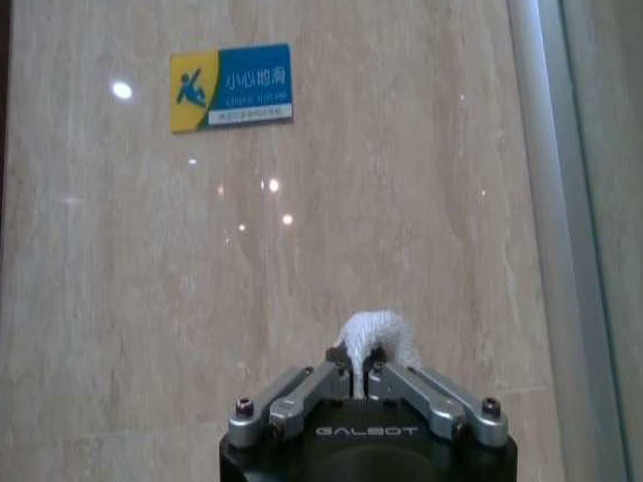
point <567, 107> range from camera - 34.8 centimetres
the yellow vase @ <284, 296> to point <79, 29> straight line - No yellow vase visible
camera depth of the white tuft @ <374, 334> - 19.3 centimetres
point <462, 143> distance from point <555, 245> - 11.3 centimetres
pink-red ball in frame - False
